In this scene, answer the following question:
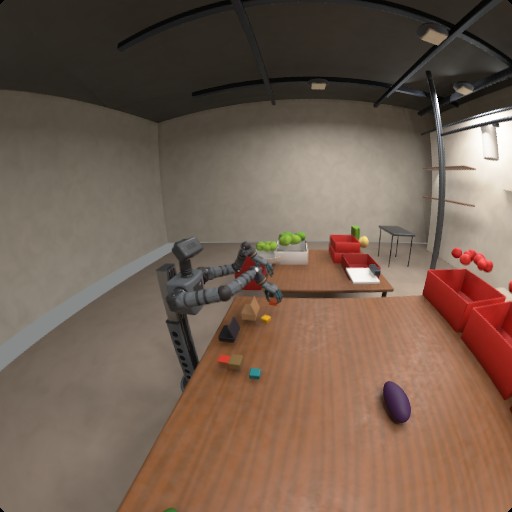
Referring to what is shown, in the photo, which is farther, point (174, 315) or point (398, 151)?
point (398, 151)

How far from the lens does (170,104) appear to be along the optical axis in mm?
4634

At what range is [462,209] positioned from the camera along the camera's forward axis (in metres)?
3.181

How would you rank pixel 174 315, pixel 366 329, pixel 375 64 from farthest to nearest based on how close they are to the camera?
pixel 375 64, pixel 174 315, pixel 366 329

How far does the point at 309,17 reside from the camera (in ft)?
5.395

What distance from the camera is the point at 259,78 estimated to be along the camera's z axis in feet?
12.405

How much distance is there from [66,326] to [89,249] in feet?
6.915

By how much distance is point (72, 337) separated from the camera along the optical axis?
7.093 ft

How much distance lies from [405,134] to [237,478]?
760.7 centimetres

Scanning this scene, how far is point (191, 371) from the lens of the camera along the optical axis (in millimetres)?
1420

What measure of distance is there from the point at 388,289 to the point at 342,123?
5237mm

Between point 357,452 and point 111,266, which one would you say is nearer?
point 357,452

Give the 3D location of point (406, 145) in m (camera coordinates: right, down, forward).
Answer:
(4.513, -3.313, 4.795)

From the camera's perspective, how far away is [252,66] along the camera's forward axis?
126.79 inches

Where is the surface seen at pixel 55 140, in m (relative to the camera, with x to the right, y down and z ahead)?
(-4.017, -2.314, 2.543)

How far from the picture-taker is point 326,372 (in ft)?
2.891

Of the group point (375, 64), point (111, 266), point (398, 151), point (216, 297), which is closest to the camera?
point (216, 297)

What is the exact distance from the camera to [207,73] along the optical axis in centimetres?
333.8

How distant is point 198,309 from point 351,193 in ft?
19.023

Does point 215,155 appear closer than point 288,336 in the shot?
No

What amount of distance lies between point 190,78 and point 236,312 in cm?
485.2

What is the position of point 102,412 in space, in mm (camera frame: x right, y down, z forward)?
(-1375, 1402, 1226)

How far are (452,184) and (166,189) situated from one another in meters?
8.320
